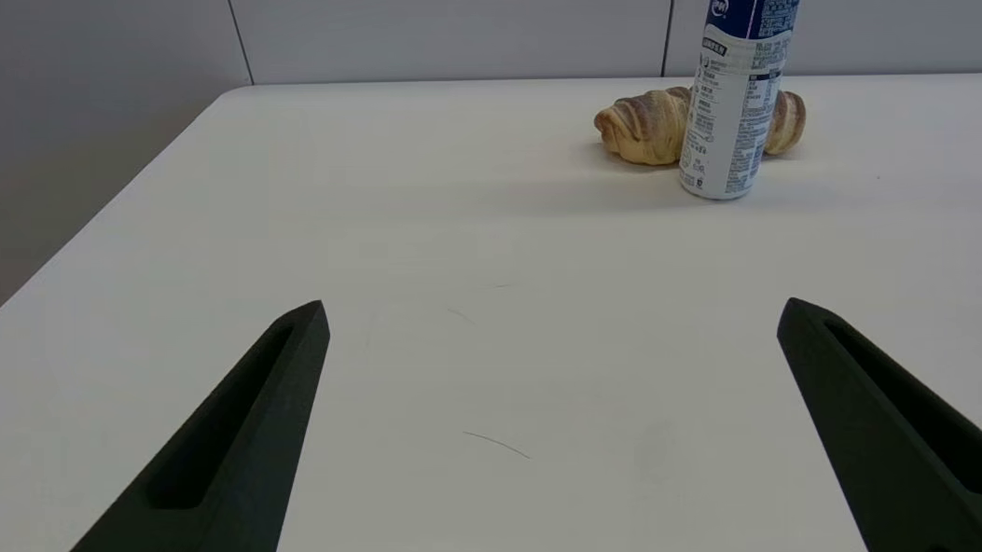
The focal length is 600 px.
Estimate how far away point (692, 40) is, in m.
0.562
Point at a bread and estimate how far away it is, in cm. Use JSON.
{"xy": [642, 122], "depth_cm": 41.1}
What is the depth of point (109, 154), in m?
0.611
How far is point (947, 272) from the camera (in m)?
0.331
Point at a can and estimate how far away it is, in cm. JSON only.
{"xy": [737, 131], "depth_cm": 36.2}
